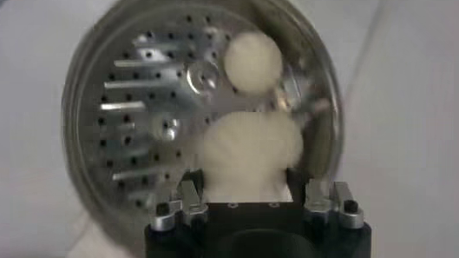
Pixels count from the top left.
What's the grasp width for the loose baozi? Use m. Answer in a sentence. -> That'd be about 0.072 m.
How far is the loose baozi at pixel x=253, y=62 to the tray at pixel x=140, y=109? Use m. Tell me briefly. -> approx 0.139 m
